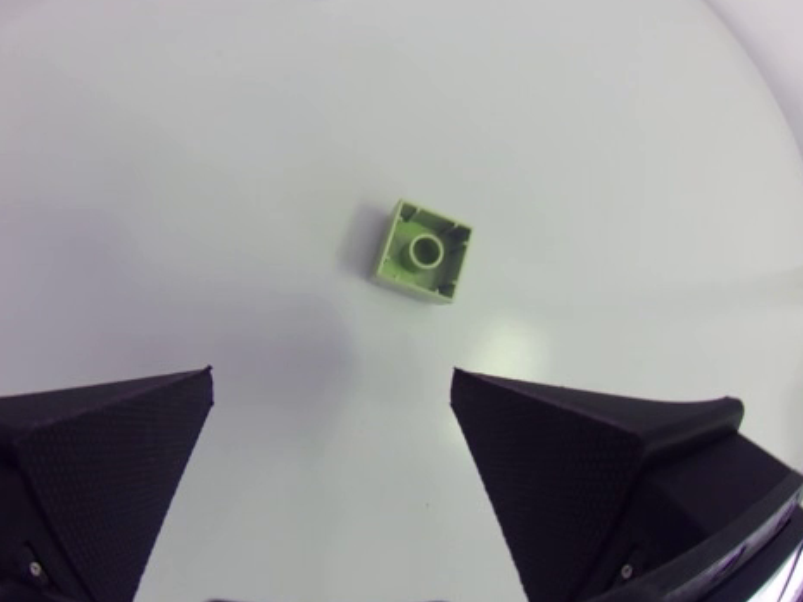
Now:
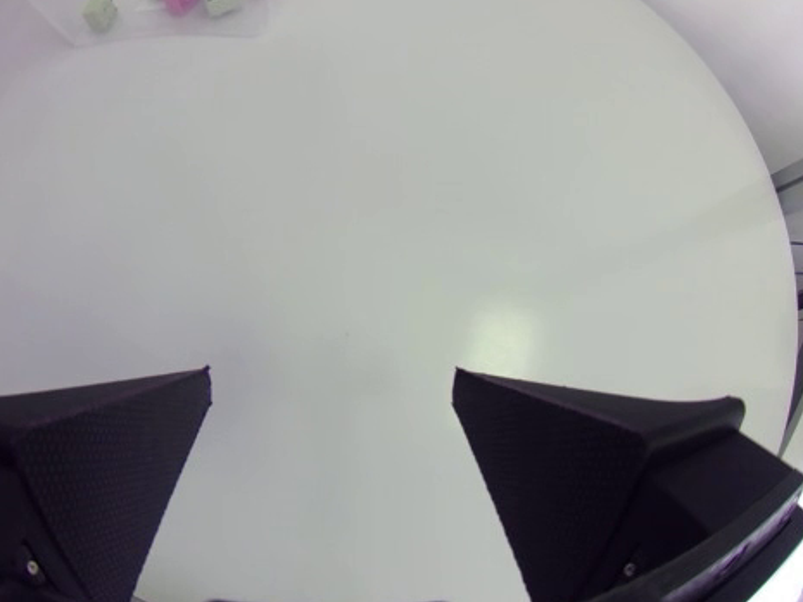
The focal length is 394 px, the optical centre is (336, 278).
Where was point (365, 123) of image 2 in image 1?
[490, 177]
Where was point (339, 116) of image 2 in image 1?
[452, 158]
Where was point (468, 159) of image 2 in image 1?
[613, 255]
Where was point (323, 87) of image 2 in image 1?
[429, 101]
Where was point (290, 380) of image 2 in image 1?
[341, 558]
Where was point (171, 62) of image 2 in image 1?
[181, 23]
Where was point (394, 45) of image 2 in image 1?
[526, 55]
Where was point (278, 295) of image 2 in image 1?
[335, 454]
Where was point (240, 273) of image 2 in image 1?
[276, 415]
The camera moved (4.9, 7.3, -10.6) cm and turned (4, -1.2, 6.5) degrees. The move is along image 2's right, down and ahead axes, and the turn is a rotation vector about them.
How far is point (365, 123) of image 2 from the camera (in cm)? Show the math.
Match in image 1: (490, 177)
Lens distortion: too large to triangulate
Depth ≈ 27.9 cm
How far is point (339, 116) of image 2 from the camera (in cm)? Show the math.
Match in image 1: (452, 158)
Lens distortion: too large to triangulate
Depth ≈ 28.0 cm
